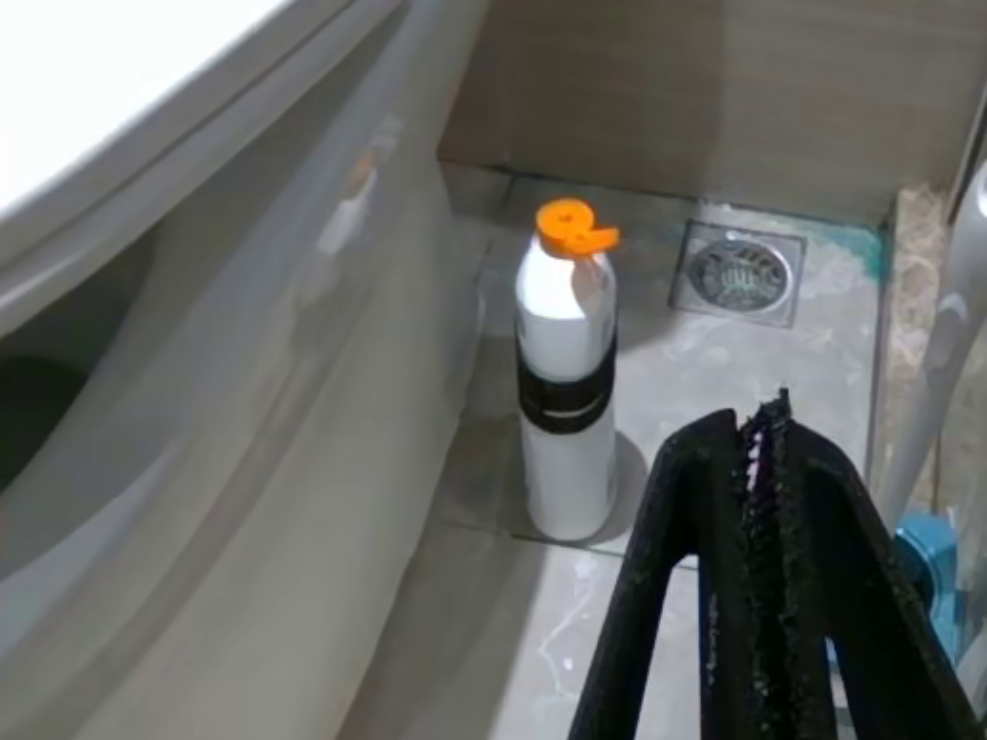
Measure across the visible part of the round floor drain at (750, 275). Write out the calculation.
Real size ≈ 7.8 cm
Edge pixels: (688, 275), (789, 275)
Apparent size = 789 - 688 = 101 px
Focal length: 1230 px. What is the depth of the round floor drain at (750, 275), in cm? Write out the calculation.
Depth = focal length × real size / apparent size = 1230 × 7.8 / 101 = 95.0 cm
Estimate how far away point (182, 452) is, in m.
0.394
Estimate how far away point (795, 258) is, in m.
0.951
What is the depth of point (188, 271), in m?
0.419
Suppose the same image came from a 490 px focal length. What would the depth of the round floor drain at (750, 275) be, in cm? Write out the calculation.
Depth = focal length × real size / apparent size = 490 × 7.8 / 101 = 37.8 cm
